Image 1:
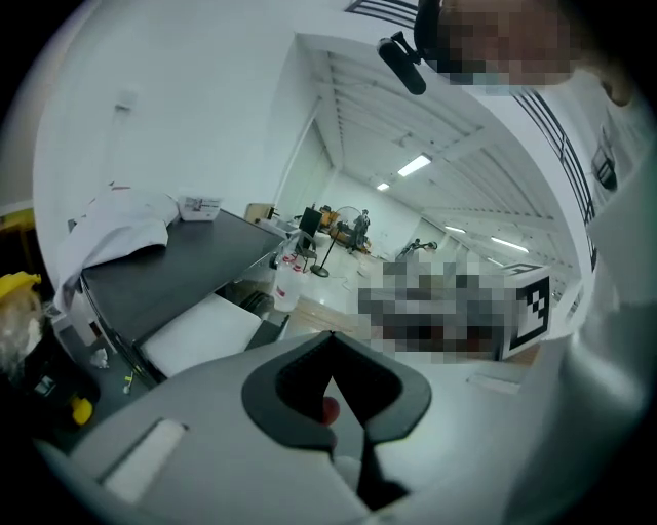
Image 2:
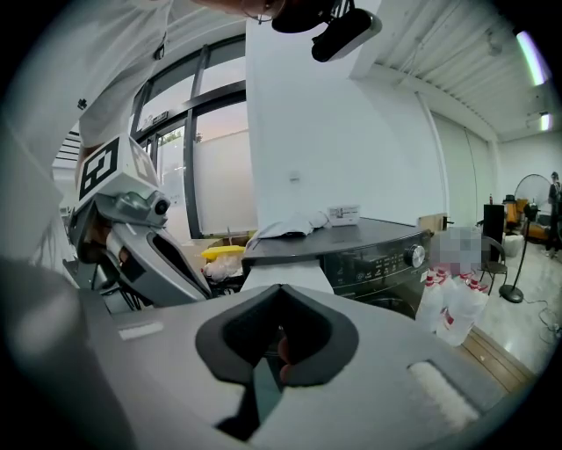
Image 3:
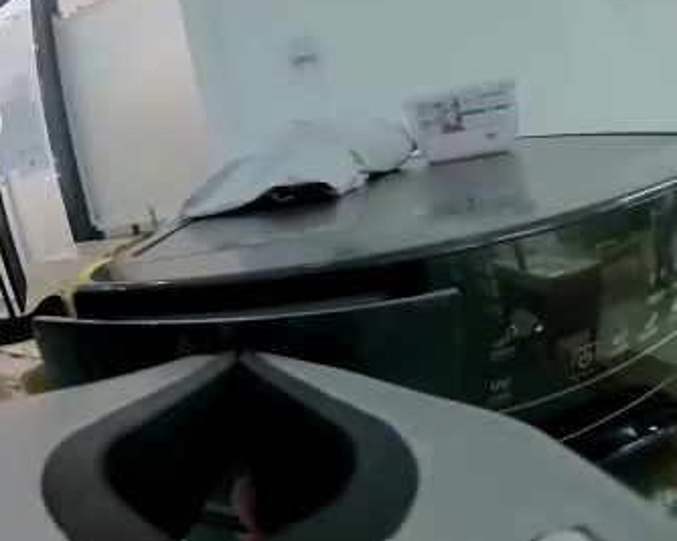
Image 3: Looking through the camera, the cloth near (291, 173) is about 0.28 meters away.
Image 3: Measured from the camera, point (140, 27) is 0.91 meters away.
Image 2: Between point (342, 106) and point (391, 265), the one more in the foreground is point (391, 265).
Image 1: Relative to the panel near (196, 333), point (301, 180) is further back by 2.90 meters.
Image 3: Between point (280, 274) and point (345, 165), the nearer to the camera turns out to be point (280, 274).
